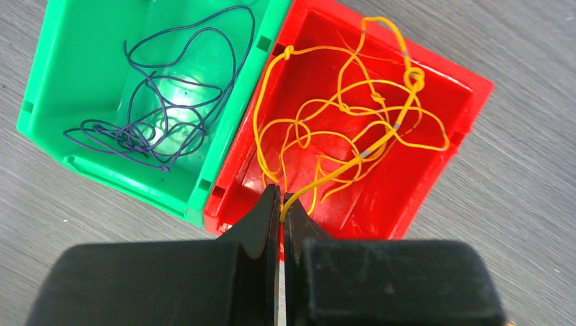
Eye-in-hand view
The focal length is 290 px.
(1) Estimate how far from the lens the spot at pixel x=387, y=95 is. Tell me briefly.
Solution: It's 229 millimetres away.
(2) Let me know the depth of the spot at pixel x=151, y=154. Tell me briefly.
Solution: It's about 247 millimetres away.
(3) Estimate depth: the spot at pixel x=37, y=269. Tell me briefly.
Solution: The camera is 289 millimetres from the spot at pixel x=37, y=269.
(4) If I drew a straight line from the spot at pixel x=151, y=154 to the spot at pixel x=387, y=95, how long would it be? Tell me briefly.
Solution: Straight line: 199 millimetres.
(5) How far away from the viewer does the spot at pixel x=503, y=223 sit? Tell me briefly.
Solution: 259 millimetres or so.
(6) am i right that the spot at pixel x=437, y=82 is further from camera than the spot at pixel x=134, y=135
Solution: No
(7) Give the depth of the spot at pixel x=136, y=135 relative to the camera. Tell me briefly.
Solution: Looks like 231 millimetres.
